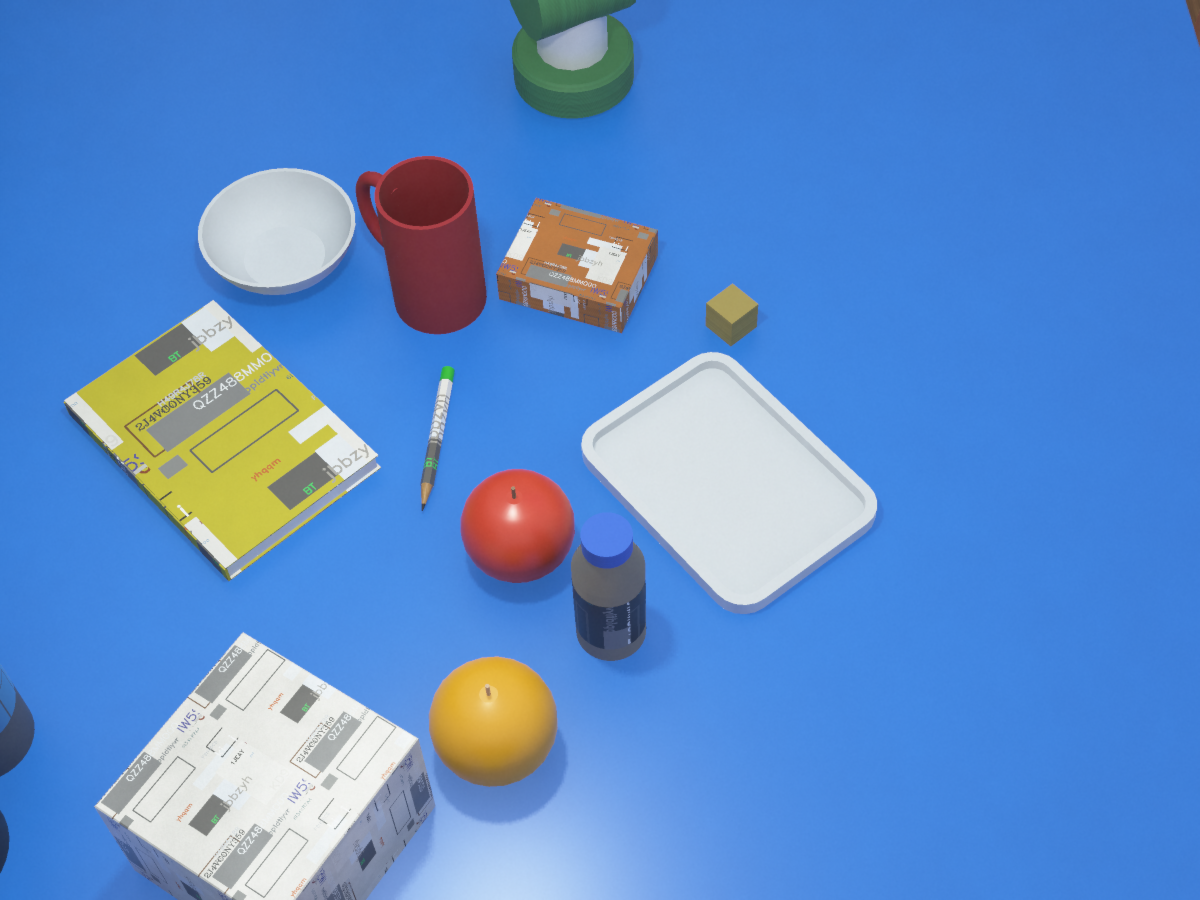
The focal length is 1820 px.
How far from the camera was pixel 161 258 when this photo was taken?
131.9 centimetres

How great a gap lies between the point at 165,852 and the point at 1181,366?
2.405 feet

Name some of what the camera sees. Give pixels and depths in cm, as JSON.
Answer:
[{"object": "pencil", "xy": [436, 433], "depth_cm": 121.4}, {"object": "tray", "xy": [729, 481], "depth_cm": 119.2}]

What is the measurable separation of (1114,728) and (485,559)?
391 millimetres

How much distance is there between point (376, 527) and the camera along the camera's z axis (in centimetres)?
118.4

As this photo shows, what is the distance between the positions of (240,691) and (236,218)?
1.410ft

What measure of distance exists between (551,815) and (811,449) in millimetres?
302

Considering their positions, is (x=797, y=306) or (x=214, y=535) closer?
(x=214, y=535)

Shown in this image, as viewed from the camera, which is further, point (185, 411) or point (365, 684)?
point (185, 411)

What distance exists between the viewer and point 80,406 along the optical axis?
122.6 centimetres

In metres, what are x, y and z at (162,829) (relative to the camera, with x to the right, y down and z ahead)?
(-0.233, 0.202, 0.970)

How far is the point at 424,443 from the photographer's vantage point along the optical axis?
48.04 inches

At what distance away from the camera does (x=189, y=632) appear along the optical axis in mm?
1144

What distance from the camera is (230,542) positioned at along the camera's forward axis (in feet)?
3.81

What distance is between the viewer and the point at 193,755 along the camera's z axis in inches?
39.15

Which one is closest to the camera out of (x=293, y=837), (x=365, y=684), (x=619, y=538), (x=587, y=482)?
(x=293, y=837)

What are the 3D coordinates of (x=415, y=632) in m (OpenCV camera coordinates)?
(-0.115, 0.114, 1.139)

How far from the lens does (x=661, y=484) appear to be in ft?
3.91
